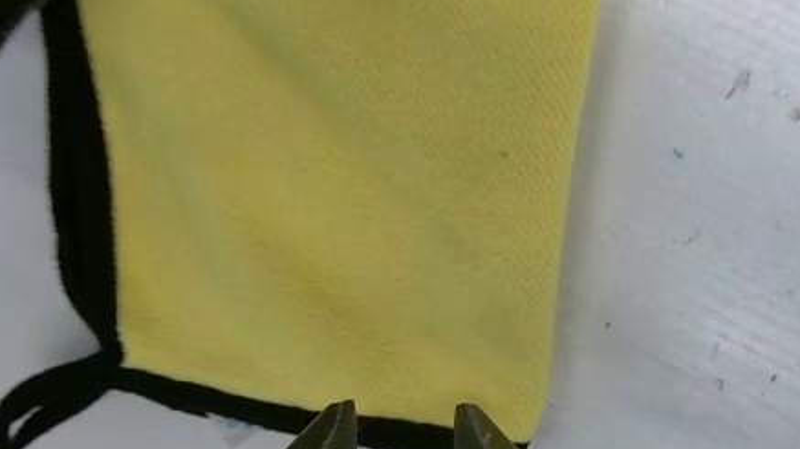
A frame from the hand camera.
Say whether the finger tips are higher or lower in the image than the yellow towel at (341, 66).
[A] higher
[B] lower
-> [B]
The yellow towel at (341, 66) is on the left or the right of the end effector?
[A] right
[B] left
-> [B]
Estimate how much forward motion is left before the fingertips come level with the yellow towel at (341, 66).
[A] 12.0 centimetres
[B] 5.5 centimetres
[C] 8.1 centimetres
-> [C]
